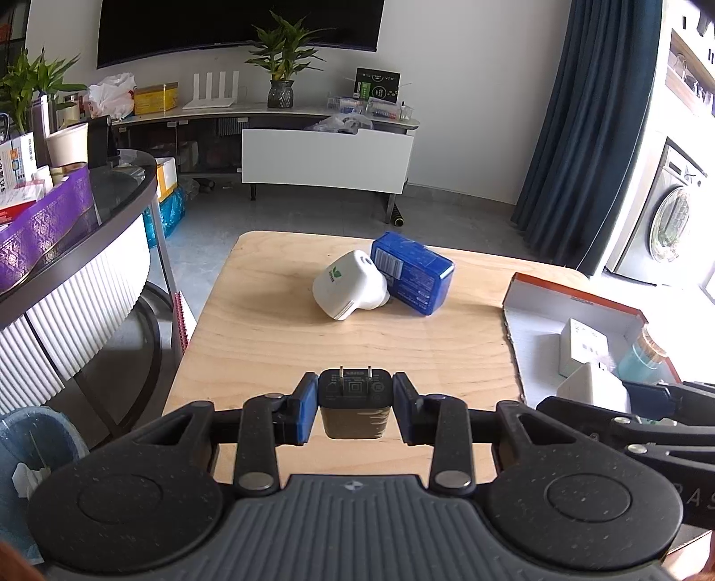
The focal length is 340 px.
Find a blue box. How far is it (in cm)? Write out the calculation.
Pixel: (413, 275)
Endpoints: (394, 297), (423, 245)
Span in pixels = √((423 − 394)² + (297 − 245)²) = 60 px
Real span ≈ 6.4 cm
Distance from the camera = focal length × real span / span in pixels = 340 × 6.4 / 60 = 36.3 cm
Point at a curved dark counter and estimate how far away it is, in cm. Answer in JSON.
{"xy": [116, 209], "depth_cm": 34.6}
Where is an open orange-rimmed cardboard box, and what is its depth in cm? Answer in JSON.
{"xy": [576, 299], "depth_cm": 35.2}
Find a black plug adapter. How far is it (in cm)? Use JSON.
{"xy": [355, 402], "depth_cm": 13.1}
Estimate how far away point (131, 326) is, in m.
0.74
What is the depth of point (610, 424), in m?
0.09
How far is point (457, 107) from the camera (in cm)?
131.8
